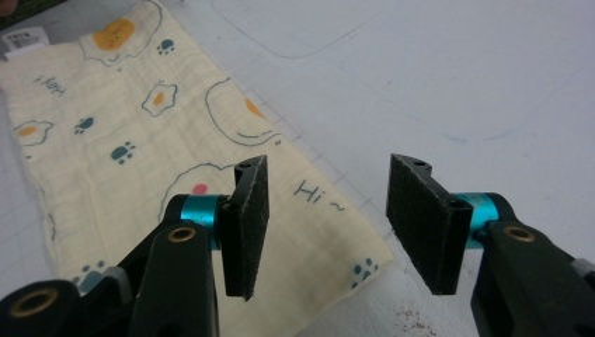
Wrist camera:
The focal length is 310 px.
Tell me the distance from the viewpoint to the point at (x=292, y=157).
[A] 180 mm
[B] 294 mm
[C] 110 mm
[D] 481 mm
Answer:
[A] 180 mm
Tell me the distance from the viewpoint to the point at (x=250, y=18).
[A] 166 mm
[B] 266 mm
Answer:
[B] 266 mm
Tell me the distance from the viewpoint to the point at (x=191, y=44).
[A] 156 mm
[B] 429 mm
[C] 258 mm
Answer:
[C] 258 mm
Tell me the distance from the viewpoint to the point at (x=275, y=235).
[A] 281 mm
[B] 156 mm
Answer:
[B] 156 mm
Tell me the distance from the viewpoint to the point at (x=465, y=266).
[A] 130 mm
[B] 225 mm
[C] 677 mm
[D] 390 mm
Answer:
[A] 130 mm
Tell me the distance from the viewpoint to the point at (x=302, y=261).
[A] 147 mm
[B] 255 mm
Answer:
[A] 147 mm
